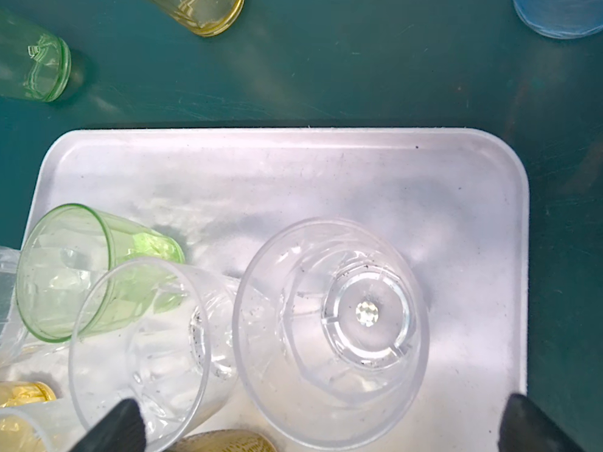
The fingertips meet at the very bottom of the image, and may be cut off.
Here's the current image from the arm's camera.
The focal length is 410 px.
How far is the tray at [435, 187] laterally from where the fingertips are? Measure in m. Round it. Right by 0.07 m
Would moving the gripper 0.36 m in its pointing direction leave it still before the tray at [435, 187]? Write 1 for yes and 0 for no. 0
